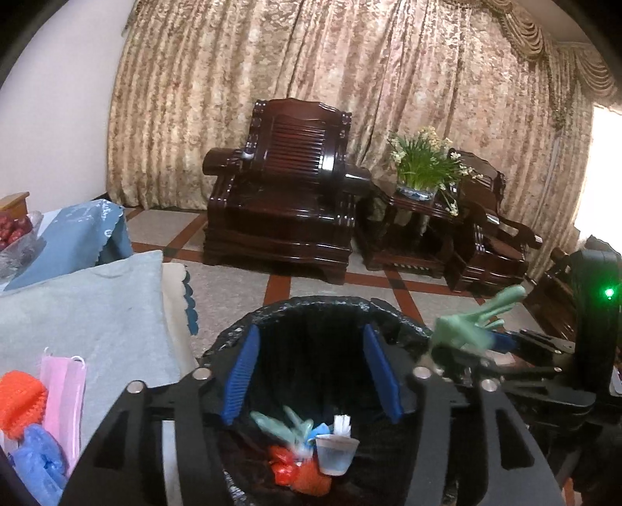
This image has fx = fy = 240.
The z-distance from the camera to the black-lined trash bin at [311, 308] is 0.33 m.
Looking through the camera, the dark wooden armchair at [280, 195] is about 1.38 m away.
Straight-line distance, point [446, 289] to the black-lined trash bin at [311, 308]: 1.46 m.
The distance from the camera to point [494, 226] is 1.19 m.
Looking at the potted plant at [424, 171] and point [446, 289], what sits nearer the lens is the potted plant at [424, 171].
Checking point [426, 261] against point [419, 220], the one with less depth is point [426, 261].
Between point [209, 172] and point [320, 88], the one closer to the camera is point [209, 172].
